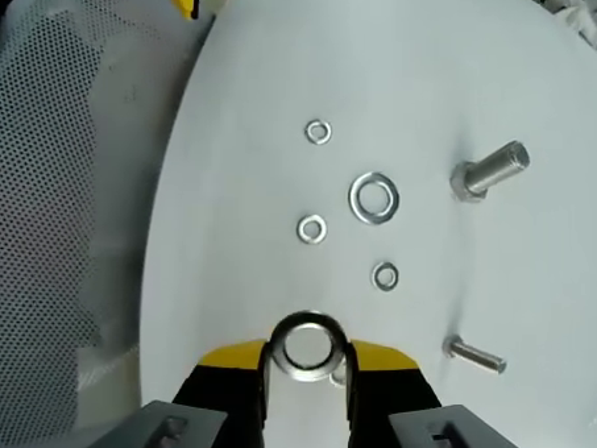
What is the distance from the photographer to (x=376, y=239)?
0.18m

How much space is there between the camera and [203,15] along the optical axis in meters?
0.20

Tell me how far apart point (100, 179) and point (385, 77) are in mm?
232

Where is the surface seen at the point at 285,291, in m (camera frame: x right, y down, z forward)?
(-0.008, 0.043, 0.174)

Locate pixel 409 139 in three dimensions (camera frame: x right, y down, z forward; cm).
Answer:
(8.3, -6.3, 19.1)

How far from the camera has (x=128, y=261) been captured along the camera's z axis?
0.19 meters

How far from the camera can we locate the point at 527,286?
0.17 m

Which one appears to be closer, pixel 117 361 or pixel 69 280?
pixel 69 280

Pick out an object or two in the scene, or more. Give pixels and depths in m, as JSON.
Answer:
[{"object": "large silver steel washer", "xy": [309, 341], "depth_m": 0.169}]

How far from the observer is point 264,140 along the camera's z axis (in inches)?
7.49

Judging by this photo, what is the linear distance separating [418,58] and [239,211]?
0.21 meters

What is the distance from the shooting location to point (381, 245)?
0.587ft

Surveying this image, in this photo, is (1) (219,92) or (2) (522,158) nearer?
(2) (522,158)

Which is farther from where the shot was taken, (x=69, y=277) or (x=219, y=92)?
(x=219, y=92)

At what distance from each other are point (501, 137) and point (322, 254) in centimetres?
19.3

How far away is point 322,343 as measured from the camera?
0.17m

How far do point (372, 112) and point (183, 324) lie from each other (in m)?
0.20

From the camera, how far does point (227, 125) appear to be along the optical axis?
192 mm
